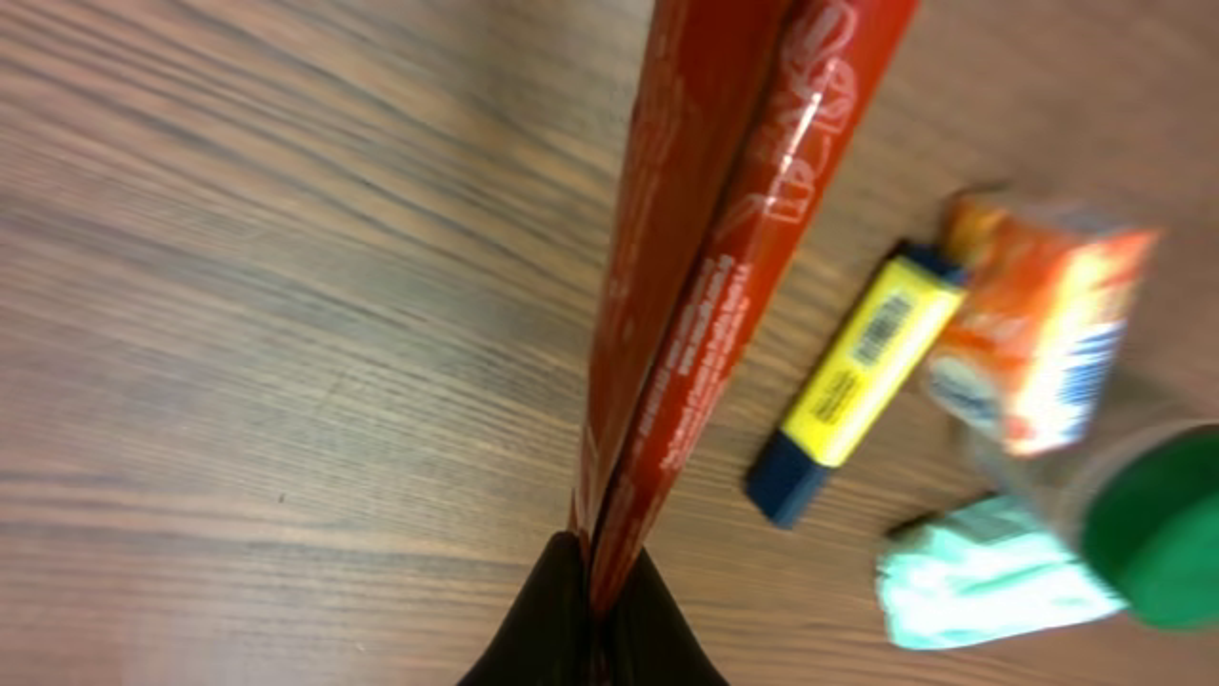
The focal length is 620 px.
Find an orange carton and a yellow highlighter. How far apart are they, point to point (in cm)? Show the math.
Orange carton: at (1025, 345), depth ≈ 18.4 cm
Yellow highlighter: at (917, 292), depth ≈ 20.0 cm
Gap across the image ≈ 3.0 cm
Depth gap = 20.0 - 18.4 = 1.6 cm
Total distance = √(gap across the image² + depth gap²) = √(3.0² + 1.6²) = 3.4 cm
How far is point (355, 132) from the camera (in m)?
0.169
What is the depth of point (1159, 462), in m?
0.187
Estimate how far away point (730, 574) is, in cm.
28.2
